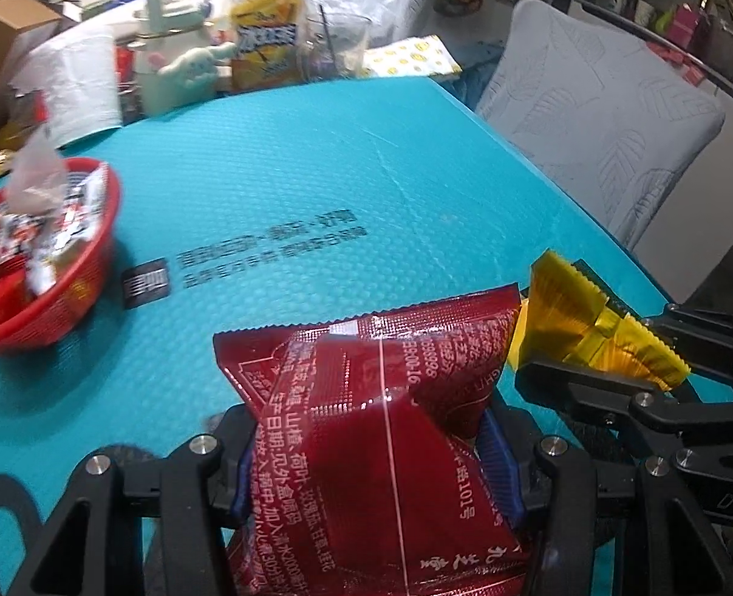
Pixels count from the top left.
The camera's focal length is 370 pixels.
**Question:** Tell me the distance from the camera to pixel [393, 366].
**Answer:** 82 mm

**Question:** How far does the camera sit from pixel [539, 17]?
**Answer:** 500 mm

**Question:** In this image, which is closer: pixel [680, 172] or pixel [340, 303]?
**Answer:** pixel [340, 303]

